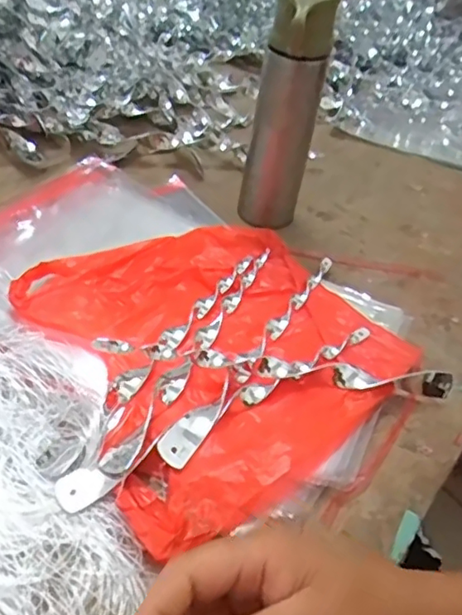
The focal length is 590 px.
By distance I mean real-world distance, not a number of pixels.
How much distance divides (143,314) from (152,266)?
62 millimetres

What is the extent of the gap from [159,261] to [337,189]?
29.7cm

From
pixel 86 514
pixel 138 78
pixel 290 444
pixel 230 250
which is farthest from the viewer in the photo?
pixel 138 78

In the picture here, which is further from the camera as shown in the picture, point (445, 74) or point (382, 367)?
point (445, 74)

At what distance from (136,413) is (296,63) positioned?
0.368 meters

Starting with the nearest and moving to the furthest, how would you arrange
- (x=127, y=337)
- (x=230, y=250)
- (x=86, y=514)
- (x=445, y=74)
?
(x=86, y=514) → (x=127, y=337) → (x=230, y=250) → (x=445, y=74)

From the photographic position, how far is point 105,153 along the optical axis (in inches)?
30.20

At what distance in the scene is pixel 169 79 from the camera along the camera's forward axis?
2.737 ft

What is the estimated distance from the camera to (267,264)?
60.7 centimetres

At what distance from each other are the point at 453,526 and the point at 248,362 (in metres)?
1.013

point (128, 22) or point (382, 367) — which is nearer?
point (382, 367)

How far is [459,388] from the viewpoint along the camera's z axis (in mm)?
520

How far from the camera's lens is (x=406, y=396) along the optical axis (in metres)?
0.505

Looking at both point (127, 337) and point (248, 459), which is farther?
point (127, 337)

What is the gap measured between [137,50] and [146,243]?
0.385 metres

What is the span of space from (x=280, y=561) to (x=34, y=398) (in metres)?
0.261

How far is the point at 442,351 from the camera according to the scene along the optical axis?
21.87 inches

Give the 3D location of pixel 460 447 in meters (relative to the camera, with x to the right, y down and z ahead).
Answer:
(0.180, 0.109, 0.476)

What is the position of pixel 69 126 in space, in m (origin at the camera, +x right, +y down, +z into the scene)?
(-0.214, -0.241, 0.769)

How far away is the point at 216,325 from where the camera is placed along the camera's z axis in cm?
51.9

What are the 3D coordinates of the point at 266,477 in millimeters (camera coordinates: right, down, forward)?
(24, 115, 409)

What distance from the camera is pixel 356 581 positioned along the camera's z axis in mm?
267

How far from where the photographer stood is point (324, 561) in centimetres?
27.2
